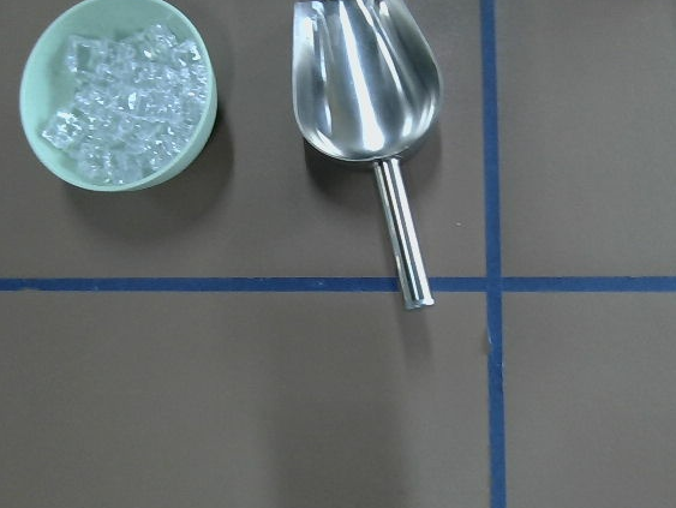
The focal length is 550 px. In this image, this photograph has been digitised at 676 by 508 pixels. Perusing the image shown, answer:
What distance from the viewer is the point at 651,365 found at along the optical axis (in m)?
0.355

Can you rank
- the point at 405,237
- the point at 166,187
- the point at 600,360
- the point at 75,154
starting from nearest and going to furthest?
1. the point at 405,237
2. the point at 600,360
3. the point at 75,154
4. the point at 166,187

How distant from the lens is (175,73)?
0.384 meters

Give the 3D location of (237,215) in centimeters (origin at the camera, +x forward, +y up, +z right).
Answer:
(40.6, 2.8, -7.4)

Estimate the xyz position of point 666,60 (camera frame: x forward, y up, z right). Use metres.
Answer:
(0.373, 0.131, 0.223)

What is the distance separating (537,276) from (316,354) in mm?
160

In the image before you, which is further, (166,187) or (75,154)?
(166,187)

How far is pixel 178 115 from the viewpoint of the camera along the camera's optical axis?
0.382 meters

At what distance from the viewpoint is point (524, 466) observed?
360 millimetres

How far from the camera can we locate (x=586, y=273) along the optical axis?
1.203ft

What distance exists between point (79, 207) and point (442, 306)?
28.1cm

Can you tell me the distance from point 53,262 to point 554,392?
372mm

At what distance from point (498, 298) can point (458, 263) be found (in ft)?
0.117

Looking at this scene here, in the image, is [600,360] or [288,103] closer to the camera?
[600,360]

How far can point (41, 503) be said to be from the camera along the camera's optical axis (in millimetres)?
405

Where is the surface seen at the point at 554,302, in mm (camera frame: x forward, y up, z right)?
(368, -32, 144)

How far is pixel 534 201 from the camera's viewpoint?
0.376 metres

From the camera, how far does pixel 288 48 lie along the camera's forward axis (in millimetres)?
414

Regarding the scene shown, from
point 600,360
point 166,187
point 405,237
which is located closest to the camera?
point 405,237

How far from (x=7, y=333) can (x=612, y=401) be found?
43.5 cm

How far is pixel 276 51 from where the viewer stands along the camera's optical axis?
0.415 m

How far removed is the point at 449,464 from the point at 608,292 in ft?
0.507

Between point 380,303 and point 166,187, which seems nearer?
point 380,303
